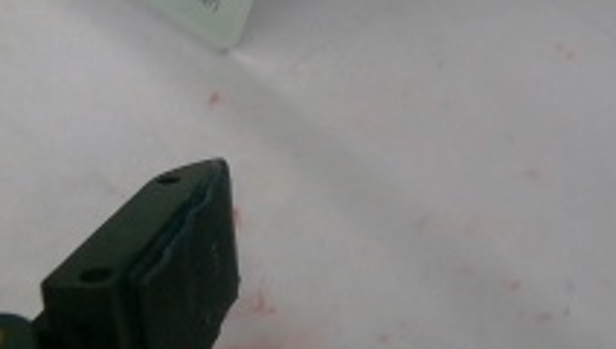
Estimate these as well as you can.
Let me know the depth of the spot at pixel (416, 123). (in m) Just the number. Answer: 0.206
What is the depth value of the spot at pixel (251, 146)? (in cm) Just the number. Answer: 18.8
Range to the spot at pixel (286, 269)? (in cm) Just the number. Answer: 16.2
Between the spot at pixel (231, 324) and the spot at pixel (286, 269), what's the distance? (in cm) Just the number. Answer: 2.0
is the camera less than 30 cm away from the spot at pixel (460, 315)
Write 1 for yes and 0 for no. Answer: 1
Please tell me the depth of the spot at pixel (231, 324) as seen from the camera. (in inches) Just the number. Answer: 5.9
